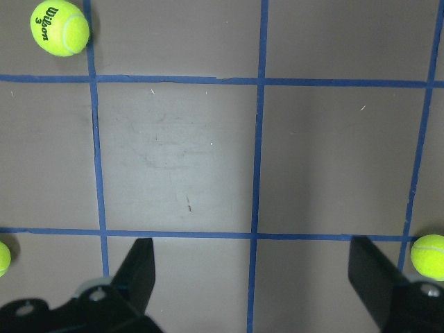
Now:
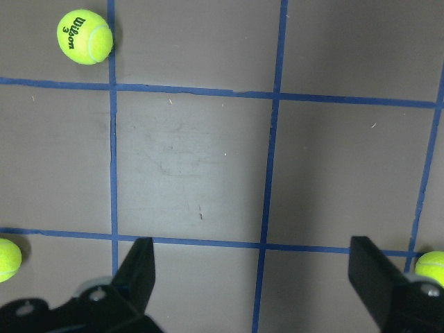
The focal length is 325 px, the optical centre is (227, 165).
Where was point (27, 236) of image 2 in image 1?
[15, 234]
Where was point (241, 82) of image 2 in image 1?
[224, 68]
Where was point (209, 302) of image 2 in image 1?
[202, 294]
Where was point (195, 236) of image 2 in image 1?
[185, 229]
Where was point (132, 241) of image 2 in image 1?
[121, 236]
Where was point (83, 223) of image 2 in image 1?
[71, 219]
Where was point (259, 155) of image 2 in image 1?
[246, 143]
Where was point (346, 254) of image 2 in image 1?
[340, 242]
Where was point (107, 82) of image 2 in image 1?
[87, 74]
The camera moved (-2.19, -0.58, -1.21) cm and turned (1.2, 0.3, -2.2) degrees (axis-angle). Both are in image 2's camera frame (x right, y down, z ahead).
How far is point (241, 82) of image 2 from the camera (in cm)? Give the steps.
Match in image 1: (224, 68)
Lens distortion: small
With the camera's turn undone = (224, 68) rotated by (-1.2, -0.3, 2.2) degrees = (226, 75)
Disparity in x = 226 - 241 = -15 px
Pixels from centre = 226 - 227 = -1 px
Depth = (focal length × move right - pixels from centre × move ahead) / disparity = (325 × (-2.19) - (-1) × (-1.21)) / (-15) = (-711.75 - 1.21) / (-15) = -712.96 / (-15) = 47.5 cm
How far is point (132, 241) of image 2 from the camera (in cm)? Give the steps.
Match in image 1: (121, 236)
Lens distortion: small
With the camera's turn undone = (121, 236) rotated by (-1.2, -0.3, 2.2) degrees = (116, 239)
Disparity in x = 116 - 132 = -16 px
Pixels from centre = 116 - 227 = -111 px
Depth = (focal length × move right - pixels from centre × move ahead) / disparity = (325 × (-2.19) - (-111) × (-1.21)) / (-16) = (-711.75 - 134.31) / (-16) = -846.06 / (-16) = 52.9 cm
